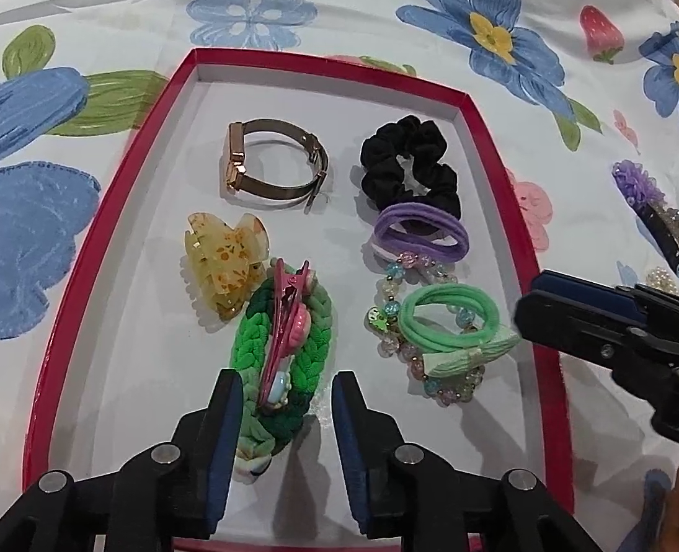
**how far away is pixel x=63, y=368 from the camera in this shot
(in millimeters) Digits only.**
112

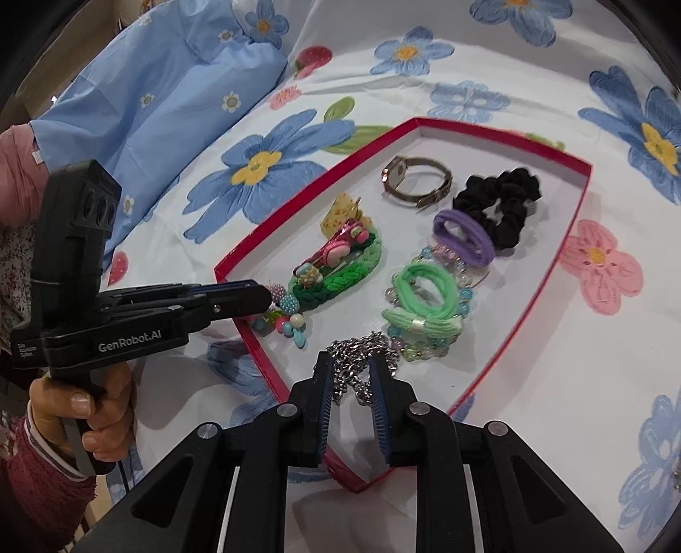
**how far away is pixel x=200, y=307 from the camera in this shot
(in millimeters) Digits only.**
122

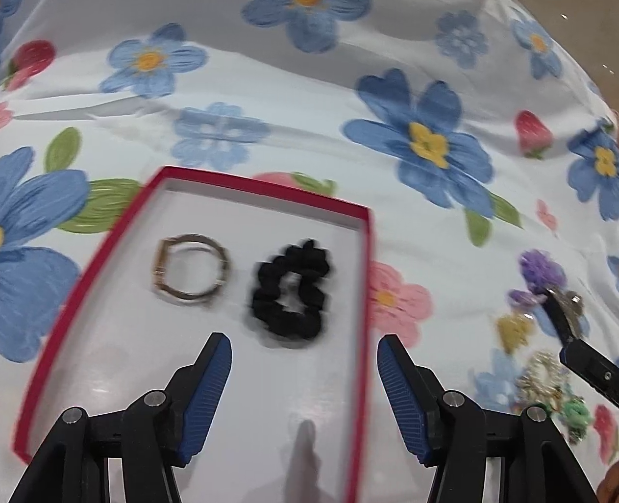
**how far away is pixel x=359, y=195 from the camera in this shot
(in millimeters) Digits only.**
318

